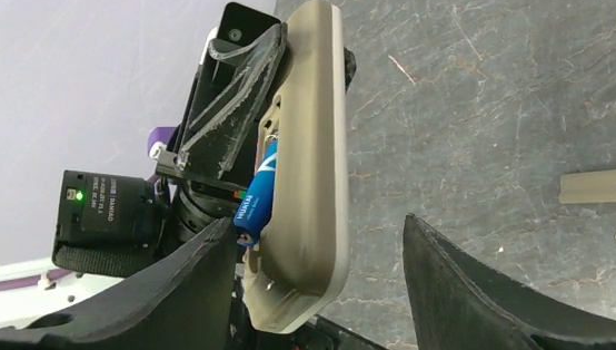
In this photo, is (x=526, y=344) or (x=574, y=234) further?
(x=574, y=234)

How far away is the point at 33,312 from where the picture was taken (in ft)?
1.163

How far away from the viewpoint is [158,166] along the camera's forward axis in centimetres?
23.1

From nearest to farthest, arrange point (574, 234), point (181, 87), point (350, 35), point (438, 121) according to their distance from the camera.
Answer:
point (574, 234)
point (438, 121)
point (350, 35)
point (181, 87)

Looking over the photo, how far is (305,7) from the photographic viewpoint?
0.200m

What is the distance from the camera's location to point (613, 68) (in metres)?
0.366

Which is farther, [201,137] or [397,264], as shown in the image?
[397,264]

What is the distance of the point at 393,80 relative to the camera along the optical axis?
578 millimetres

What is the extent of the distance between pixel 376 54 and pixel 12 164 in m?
0.556

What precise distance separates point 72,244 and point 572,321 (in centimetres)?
29.1

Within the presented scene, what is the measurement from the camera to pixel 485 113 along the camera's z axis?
45.7cm

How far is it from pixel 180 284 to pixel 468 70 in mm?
452

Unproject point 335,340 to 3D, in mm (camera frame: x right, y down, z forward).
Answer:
(32, 193, 563)

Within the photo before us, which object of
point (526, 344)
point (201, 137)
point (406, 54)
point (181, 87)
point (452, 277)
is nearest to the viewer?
point (526, 344)

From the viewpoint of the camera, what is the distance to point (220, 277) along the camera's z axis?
0.125 metres

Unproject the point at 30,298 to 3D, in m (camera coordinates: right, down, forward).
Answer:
(-0.205, 0.091, 0.360)

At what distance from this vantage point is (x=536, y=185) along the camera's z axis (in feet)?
1.312

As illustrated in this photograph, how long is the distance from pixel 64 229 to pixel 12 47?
562 millimetres

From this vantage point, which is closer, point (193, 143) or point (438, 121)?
point (193, 143)

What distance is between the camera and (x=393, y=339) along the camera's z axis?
1.632 feet

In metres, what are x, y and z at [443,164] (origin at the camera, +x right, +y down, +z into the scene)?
(0.138, -0.011, 0.487)

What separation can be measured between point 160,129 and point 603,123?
20.33 inches

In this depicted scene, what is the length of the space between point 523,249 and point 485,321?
14.24 inches
